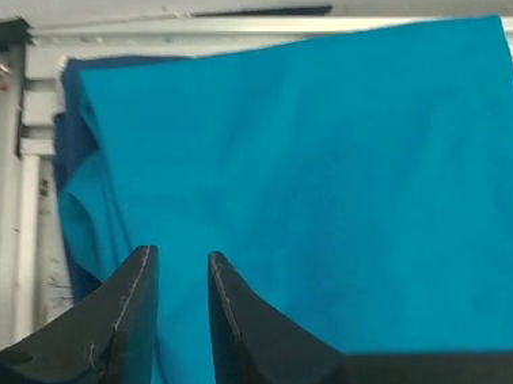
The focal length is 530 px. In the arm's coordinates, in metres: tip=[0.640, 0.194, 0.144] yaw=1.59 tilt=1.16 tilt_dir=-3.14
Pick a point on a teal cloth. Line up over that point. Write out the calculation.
Teal cloth: at (361, 170)
Spot straight below the gripper: (172, 290)
Offset right in the picture ≈ 0.085 m
Offset up in the picture ≈ 0.054 m
Picture right, in the arm's axes = (cos(yaw), sin(yaw)) = (cos(1.59), sin(1.59)) = (-0.019, 1.000)
Picture up, in the arm's axes = (-sin(yaw), cos(yaw)) = (-1.000, -0.019)
Move = offset right × picture right + offset up × picture up = 0.085 × (-0.019, 1.000) + 0.054 × (-1.000, -0.019) = (-0.056, 0.084) m
New position = tip + move = (0.640, 0.194) + (-0.056, 0.084) = (0.584, 0.278) m
Distance to move = √((-0.056)² + 0.084²) = 0.101 m
Lined up before moving (within 0.02 m)? 0.101 ≥ 0.02, so no
